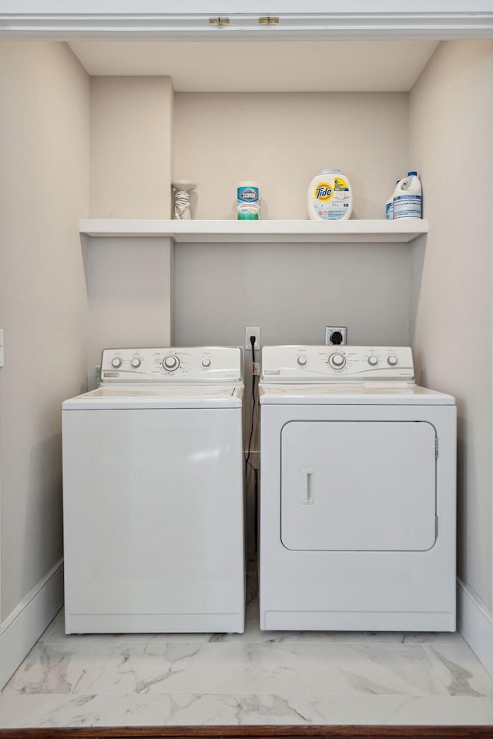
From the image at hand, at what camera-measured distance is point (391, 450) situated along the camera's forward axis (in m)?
1.84

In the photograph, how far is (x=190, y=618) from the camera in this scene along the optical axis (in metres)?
1.84

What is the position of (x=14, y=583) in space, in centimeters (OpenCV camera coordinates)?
(-75, 69, 173)

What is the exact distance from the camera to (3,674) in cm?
159

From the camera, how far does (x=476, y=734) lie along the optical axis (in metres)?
1.39

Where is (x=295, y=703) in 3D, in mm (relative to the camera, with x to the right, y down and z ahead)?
(138, 940, 1514)

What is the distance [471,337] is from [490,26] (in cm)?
93

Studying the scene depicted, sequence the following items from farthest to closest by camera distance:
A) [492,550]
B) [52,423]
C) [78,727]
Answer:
[52,423] > [492,550] > [78,727]

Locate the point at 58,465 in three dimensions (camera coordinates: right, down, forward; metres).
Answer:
(-0.76, 0.39, 2.18)

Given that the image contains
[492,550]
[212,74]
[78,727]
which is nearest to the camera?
[78,727]

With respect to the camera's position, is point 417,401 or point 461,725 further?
point 417,401

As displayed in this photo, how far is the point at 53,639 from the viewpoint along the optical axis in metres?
1.87

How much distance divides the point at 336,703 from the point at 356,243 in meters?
1.98

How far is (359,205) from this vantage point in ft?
8.81

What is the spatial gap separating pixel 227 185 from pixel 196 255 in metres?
0.38

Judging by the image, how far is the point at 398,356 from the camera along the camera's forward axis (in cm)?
233

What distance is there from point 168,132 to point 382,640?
2288 mm

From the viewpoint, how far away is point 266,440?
1.84m

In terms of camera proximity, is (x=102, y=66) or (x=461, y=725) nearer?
(x=461, y=725)

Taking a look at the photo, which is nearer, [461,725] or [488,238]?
[461,725]

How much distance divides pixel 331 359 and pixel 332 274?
0.59 m

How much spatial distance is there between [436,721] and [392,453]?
77 centimetres

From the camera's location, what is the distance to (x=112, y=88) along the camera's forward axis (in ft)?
8.21
